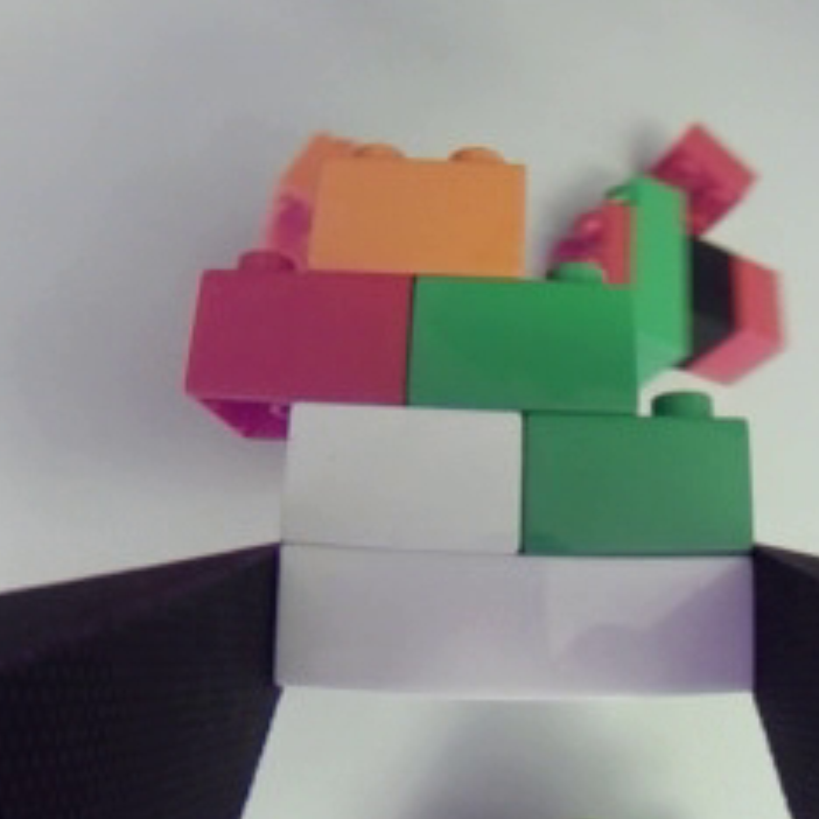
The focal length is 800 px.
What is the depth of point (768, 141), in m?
0.356
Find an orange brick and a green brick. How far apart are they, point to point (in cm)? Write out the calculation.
Orange brick: pixel (407, 215), depth ≈ 12.0 cm
Green brick: pixel (635, 481), depth ≈ 11.3 cm
Gap across the image ≈ 5.2 cm
Depth gap = 12.0 - 11.3 = 0.7 cm
Distance = √(gap across the image² + depth gap²) = √(5.2² + 0.7²) = 5.2 cm
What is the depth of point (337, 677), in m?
0.103
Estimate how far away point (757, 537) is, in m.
0.250
